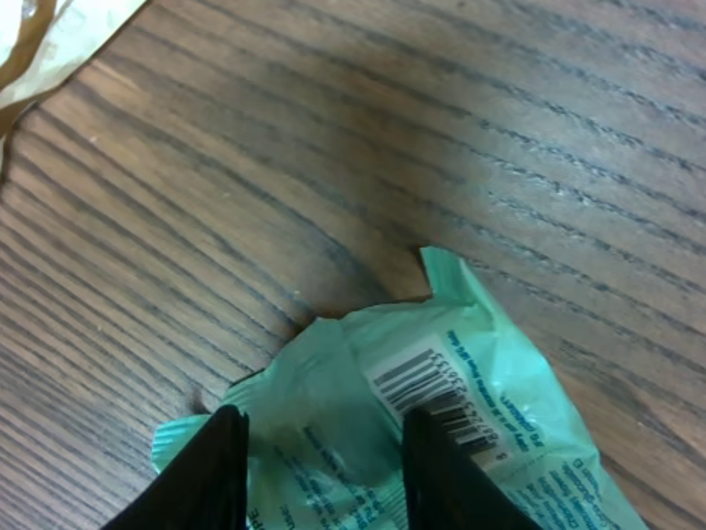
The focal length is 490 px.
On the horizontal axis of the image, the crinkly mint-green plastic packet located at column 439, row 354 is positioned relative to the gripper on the right.
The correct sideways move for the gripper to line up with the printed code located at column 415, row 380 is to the right.
